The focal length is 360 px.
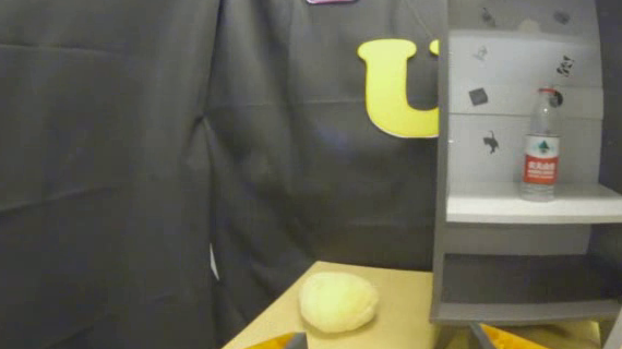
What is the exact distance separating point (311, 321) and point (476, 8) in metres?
0.942

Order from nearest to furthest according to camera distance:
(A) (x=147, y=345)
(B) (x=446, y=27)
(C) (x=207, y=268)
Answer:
1. (B) (x=446, y=27)
2. (A) (x=147, y=345)
3. (C) (x=207, y=268)

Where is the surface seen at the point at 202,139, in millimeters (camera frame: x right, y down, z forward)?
(-383, -134, 1172)

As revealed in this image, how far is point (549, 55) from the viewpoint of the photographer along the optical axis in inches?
25.32

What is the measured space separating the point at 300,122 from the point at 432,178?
1.530 ft

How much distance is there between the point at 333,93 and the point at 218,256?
30.62 inches

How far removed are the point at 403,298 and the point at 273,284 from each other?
544 millimetres

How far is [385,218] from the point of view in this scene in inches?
41.23

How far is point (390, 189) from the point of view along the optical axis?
1.027 meters

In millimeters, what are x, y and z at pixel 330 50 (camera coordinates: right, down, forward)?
(48, -457, 1074)

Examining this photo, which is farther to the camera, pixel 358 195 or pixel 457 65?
pixel 358 195

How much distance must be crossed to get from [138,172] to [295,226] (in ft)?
1.835

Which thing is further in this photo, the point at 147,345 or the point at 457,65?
the point at 147,345

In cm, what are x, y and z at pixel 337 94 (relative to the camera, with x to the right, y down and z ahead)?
(7.8, -28.5, 106.8)

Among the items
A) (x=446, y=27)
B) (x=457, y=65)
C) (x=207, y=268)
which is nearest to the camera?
(x=446, y=27)

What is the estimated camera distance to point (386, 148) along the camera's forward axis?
3.334ft

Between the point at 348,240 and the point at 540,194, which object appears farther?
the point at 348,240

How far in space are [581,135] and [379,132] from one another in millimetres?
576

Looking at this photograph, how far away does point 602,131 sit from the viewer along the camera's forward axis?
601 mm

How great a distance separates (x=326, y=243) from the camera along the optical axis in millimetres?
1152

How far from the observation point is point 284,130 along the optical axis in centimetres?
114.8

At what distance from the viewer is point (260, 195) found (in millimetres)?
1196

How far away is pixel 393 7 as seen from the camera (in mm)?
985
